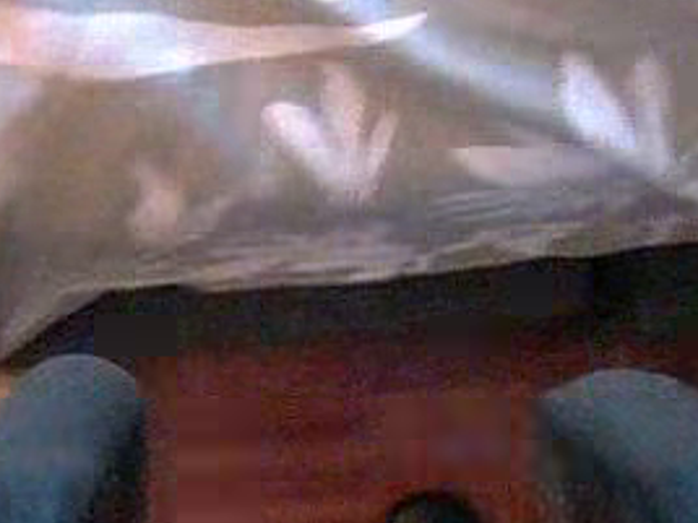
Prompt: How far back from the lens is the surface at (516, 188)?
A) 52.6cm B) 5.2cm C) 24.3cm D) 11.2cm
Response: C)

Prompt: Depth of the surface at (454, 425) from the viewer?
A) 33.8cm B) 65.9cm
Response: B)

Prompt: If I drew a straight line from the surface at (561, 186) to the surface at (613, 451), how long would it be?
A) 31.8cm B) 16.3cm
Response: B)

Prompt: Work out which of the surface at (613, 451) and the surface at (412, 225) is closer to the camera.
A) the surface at (613, 451) B) the surface at (412, 225)
Response: A)

